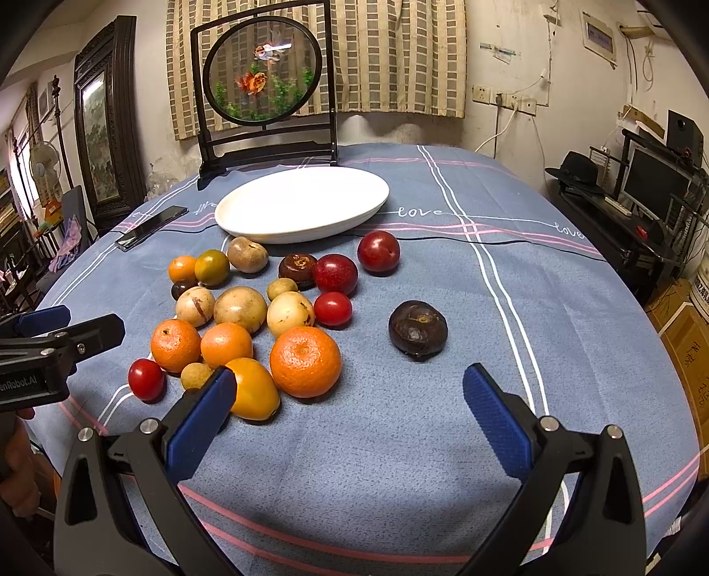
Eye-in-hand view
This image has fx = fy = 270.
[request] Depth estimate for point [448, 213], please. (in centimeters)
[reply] It's 35.0 cm away.
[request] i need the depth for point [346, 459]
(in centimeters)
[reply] Looks like 13.4 cm.
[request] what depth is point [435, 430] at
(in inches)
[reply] About 5.7 in from the camera.
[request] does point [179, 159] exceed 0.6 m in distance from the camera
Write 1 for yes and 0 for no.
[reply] 1
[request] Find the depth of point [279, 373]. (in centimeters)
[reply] The camera is 15.1 cm from point [279, 373].
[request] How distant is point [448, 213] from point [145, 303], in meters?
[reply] Straight line: 0.398 m.
